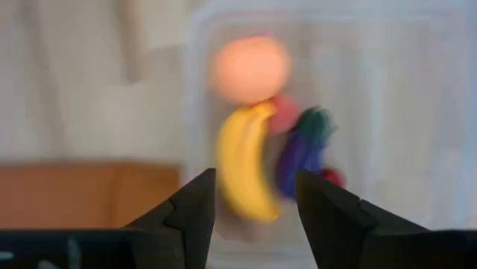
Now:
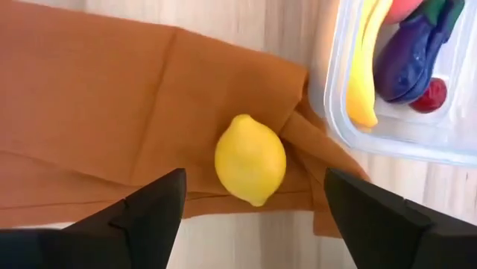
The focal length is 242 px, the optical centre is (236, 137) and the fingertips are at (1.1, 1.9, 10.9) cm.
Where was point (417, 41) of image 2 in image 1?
[295, 150]
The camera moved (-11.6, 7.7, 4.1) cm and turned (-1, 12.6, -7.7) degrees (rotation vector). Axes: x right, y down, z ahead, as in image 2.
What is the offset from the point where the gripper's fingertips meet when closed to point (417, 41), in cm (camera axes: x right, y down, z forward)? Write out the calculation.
In image 1: (295, 150)
Lens distortion: small
Without the rotation = (295, 150) rotated by (1, -12.6, 7.7) degrees = (239, 150)
Shift in x = 239 - 417 = -178 px
Pixels from centre = 239 - 236 = 3 px
Depth = (focal length * move right - pixels from centre * move ahead) / shift = (242 * (-11.6) - 3 * 4.1) / (-178) = (-2807.2 - 12.3) / (-178) = -2819.5 / (-178) = 15.8 cm
Right of the camera: about 12.0 cm
Down from the camera: about -6.3 cm
From the fingertips = (right, down, depth) - fingertips = (12.0, -6.3, 15.8) - (1.1, 1.9, 10.9) = (10.9, -8.2, 4.9) cm
If I closed now, would that point be between the fingertips? no
